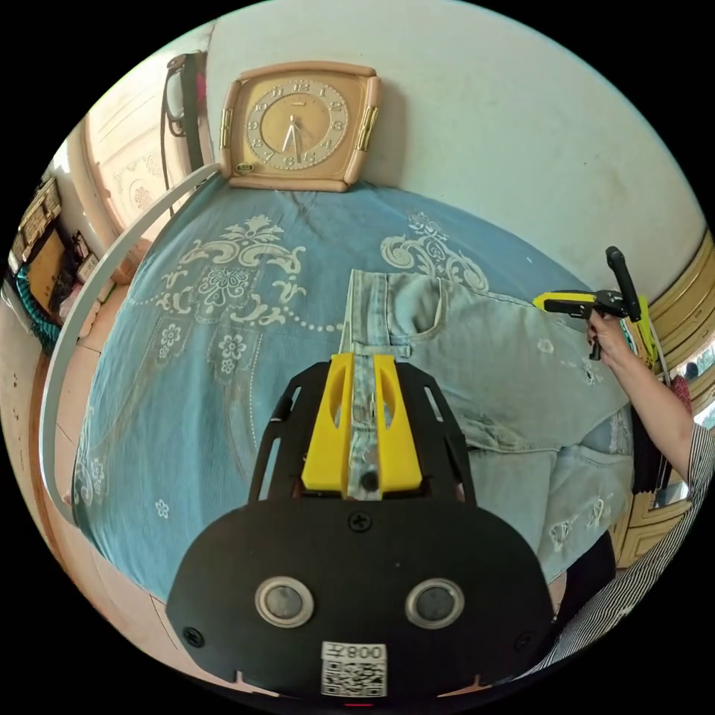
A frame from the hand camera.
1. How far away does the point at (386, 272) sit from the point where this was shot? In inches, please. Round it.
22
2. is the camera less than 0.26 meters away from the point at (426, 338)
No
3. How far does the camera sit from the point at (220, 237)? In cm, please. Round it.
52
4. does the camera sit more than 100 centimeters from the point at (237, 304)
No
